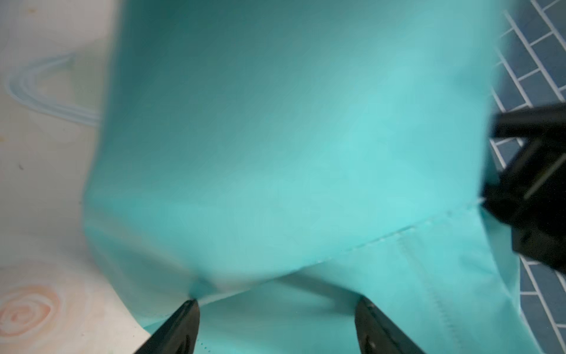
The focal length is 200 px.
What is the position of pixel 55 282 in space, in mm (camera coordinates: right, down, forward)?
(-175, 68, 156)

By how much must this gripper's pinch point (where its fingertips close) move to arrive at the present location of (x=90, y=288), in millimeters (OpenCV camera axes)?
(-157, 27, 71)

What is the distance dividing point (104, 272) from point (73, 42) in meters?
0.233

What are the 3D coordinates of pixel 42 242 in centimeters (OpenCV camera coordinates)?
(-18.8, 3.8, 15.8)

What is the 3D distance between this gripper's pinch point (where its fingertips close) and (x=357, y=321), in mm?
36

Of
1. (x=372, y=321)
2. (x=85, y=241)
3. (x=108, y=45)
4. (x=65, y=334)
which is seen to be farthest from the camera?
(x=108, y=45)

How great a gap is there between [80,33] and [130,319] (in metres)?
0.291

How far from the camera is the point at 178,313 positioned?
0.264 ft

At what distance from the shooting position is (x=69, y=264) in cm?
16.3

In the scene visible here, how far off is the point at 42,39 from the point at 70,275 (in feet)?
0.728

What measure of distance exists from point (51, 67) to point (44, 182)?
11.4 centimetres

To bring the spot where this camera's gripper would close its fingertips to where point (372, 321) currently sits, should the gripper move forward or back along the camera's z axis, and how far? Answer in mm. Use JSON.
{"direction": "back", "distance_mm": 20}

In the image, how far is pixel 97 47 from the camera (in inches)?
9.00

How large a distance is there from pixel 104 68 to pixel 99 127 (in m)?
0.074

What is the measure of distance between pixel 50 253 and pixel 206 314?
145 mm

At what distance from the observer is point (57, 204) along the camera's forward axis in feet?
0.558

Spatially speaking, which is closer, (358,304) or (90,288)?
(358,304)

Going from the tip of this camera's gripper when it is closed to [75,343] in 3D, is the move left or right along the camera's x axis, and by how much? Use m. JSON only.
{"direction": "left", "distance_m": 0.156}

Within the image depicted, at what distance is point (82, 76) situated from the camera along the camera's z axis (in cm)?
21.1

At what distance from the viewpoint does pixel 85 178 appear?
0.187m

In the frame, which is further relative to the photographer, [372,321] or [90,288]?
[90,288]

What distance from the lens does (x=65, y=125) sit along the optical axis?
0.189 metres

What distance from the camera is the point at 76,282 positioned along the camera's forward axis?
0.163 metres

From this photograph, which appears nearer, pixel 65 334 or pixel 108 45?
pixel 65 334

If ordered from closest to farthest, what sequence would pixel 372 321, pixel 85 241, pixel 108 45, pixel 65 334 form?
pixel 372 321, pixel 65 334, pixel 85 241, pixel 108 45

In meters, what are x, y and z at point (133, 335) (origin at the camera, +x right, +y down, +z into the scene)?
(-0.125, 0.119, 0.173)

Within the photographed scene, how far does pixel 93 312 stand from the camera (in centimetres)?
16.3
